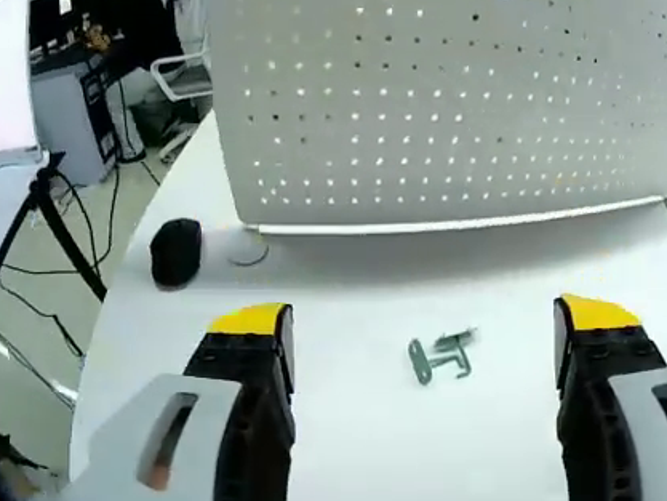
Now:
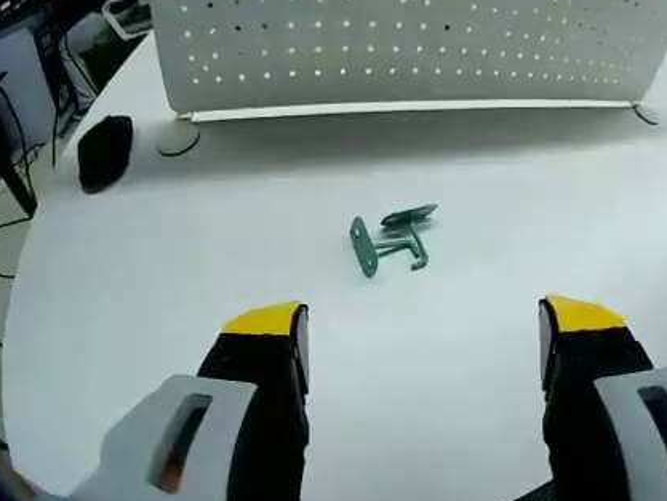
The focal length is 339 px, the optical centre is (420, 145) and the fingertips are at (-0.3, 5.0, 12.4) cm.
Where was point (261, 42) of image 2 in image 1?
[323, 166]
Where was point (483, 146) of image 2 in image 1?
[527, 261]
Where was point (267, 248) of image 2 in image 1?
[338, 360]
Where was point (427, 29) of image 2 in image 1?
[476, 160]
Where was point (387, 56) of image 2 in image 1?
[440, 183]
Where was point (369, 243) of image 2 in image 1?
[424, 359]
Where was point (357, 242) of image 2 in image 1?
[414, 358]
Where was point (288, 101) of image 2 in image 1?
[350, 220]
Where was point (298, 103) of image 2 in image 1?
[359, 222]
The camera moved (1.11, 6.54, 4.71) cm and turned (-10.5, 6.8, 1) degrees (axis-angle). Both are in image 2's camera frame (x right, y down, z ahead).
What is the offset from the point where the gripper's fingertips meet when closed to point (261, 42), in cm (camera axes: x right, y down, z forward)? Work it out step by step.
In image 1: (323, 166)
Lens distortion: too large to triangulate
Depth by eye ≈ 28.4 cm
Right of the camera ≈ -15.0 cm
Down from the camera ≈ -9.7 cm
Offset = (right, down, depth) - fingertips = (-15.0, -9.7, 28.4) - (-0.3, 5.0, 12.4) = (-14.7, -14.7, 16.0) cm
Between the fingers? no
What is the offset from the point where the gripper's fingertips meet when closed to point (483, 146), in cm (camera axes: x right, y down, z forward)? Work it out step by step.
In image 1: (527, 261)
Lens distortion: too large to triangulate
Depth by eye ≈ 35.6 cm
Right of the camera = (x - centre x) · depth / focal length = (483 - 420) · 35.6 / 339 = 6.6 cm
Down from the camera = (y - centre y) · depth / focal length = (146 - 145) · 35.6 / 339 = 0.1 cm
Offset = (right, down, depth) - fingertips = (6.6, 0.1, 35.6) - (-0.3, 5.0, 12.4) = (6.9, -4.9, 23.2) cm
Between the fingers? no
